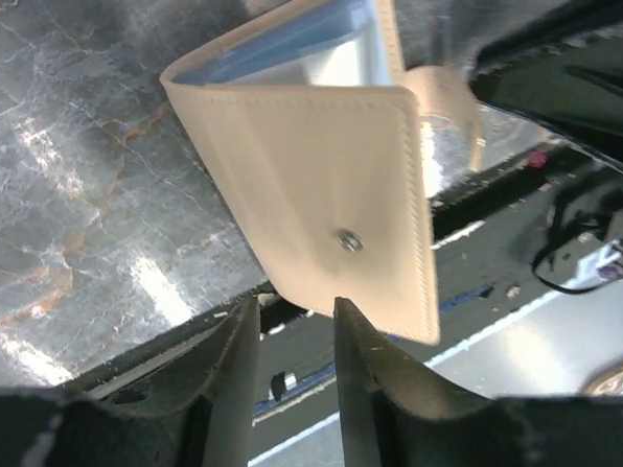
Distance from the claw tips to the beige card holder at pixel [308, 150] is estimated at 2 inches.
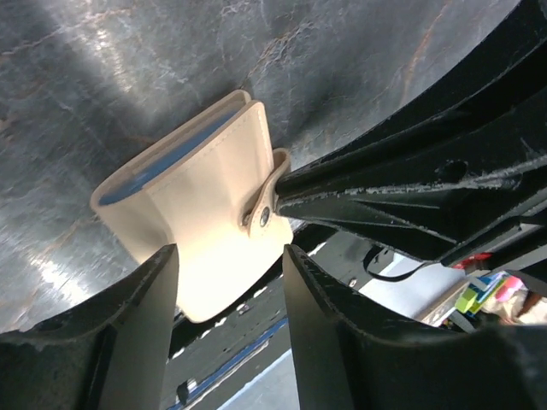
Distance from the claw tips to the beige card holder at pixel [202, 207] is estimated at 1 inch.
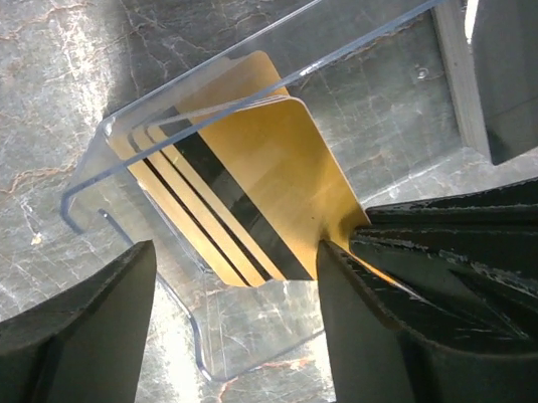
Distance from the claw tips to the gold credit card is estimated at 1 inch.
